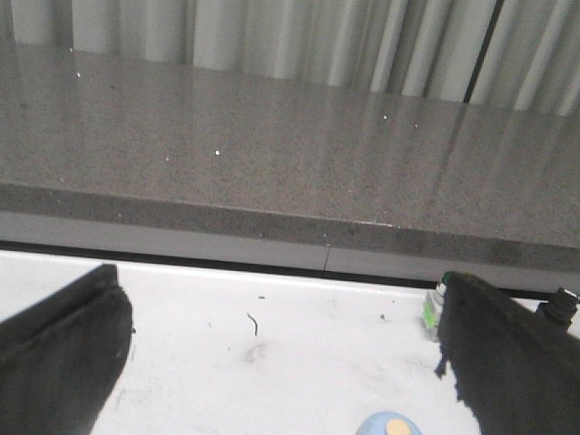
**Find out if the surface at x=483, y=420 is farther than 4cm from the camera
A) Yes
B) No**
A

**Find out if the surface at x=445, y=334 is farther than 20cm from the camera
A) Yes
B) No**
B

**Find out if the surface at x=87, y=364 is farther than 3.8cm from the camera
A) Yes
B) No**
A

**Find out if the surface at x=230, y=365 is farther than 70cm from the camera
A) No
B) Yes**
A

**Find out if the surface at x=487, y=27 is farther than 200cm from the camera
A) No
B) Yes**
A

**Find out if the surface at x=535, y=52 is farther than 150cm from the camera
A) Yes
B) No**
B

